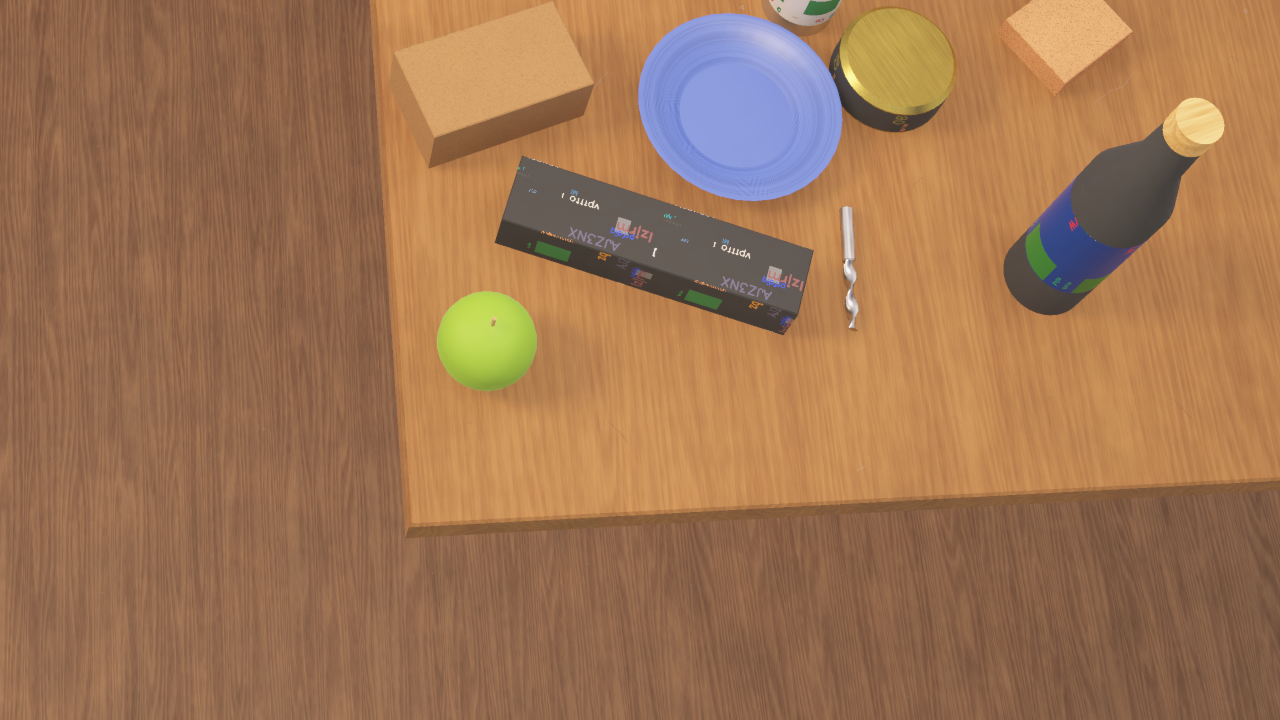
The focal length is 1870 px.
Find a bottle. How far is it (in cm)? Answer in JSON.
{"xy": [1108, 212], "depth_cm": 115.1}
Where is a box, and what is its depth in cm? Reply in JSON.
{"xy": [654, 246], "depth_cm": 120.1}
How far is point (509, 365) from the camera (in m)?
1.15
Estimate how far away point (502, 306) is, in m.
1.15
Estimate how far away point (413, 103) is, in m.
1.21
